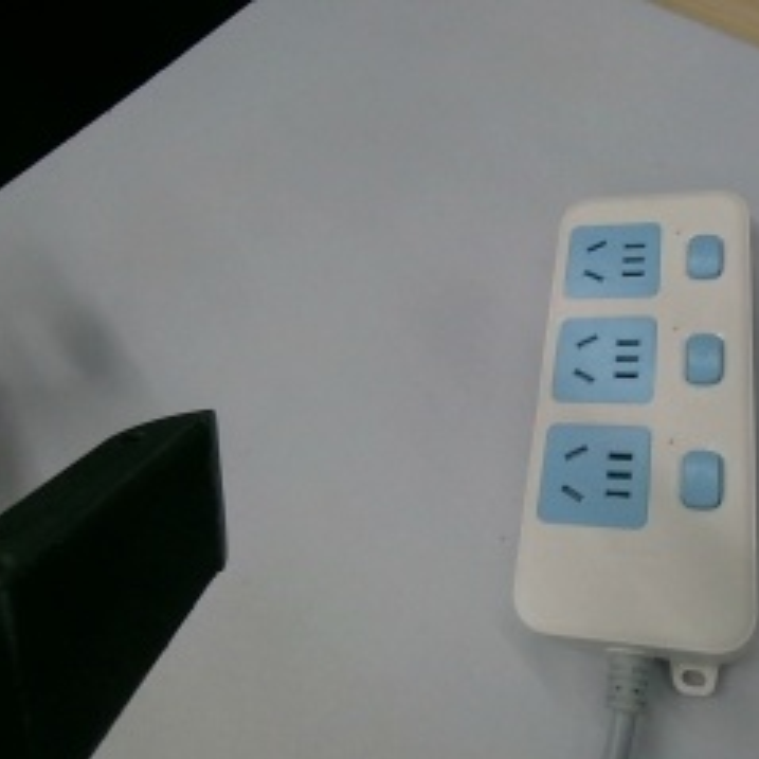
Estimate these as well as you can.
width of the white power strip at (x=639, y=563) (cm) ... 7.0
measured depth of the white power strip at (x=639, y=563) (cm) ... 20.4
